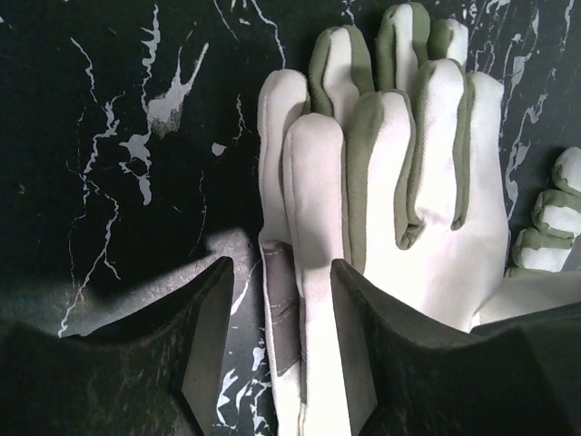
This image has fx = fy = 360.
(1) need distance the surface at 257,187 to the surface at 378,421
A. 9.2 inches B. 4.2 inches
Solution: B
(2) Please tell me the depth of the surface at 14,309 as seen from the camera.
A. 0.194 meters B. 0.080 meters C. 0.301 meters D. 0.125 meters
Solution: D
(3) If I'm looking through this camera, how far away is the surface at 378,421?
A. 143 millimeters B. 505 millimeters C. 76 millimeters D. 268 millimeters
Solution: C
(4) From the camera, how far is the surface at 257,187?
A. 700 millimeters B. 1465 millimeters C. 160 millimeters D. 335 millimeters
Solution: C
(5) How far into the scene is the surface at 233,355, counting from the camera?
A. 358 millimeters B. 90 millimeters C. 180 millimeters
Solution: C
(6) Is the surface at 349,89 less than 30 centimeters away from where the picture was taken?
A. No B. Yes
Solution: B
